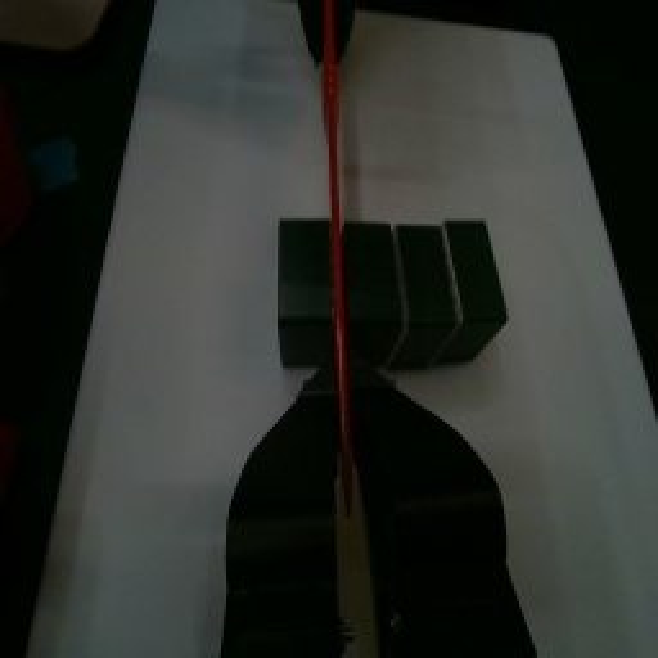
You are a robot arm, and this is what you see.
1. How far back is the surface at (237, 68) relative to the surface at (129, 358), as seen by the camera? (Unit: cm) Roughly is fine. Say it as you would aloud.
Six centimetres.
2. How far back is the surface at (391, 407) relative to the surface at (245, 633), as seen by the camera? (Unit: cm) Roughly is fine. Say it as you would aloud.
Four centimetres.
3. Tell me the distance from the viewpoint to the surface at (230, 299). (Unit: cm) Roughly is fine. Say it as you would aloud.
Eighteen centimetres.
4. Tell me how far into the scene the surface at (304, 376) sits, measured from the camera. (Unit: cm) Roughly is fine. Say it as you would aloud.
Seventeen centimetres.
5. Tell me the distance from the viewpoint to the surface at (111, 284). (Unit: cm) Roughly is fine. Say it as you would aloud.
Eighteen centimetres.
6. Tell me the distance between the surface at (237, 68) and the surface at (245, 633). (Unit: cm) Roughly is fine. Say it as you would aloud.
Twenty-two centimetres.
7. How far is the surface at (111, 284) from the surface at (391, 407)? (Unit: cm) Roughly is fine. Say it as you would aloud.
Fourteen centimetres.
